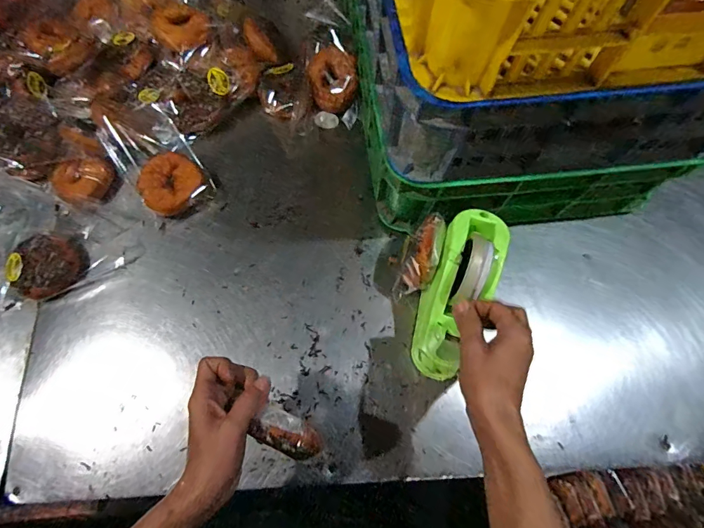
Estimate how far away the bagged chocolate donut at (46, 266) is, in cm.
59.7
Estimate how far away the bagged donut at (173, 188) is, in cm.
63.2
